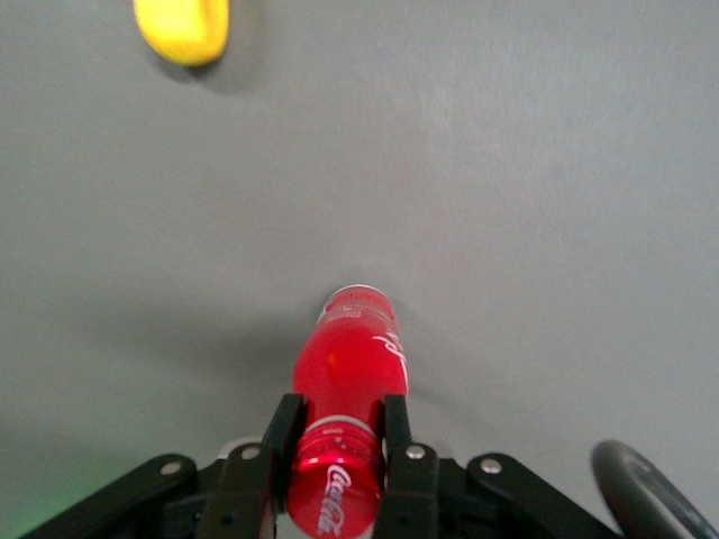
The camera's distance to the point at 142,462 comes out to 328 mm.
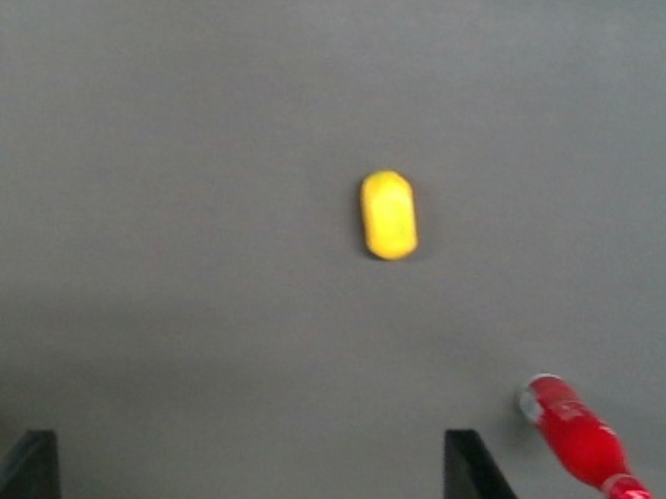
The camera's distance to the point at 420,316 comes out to 660 mm.
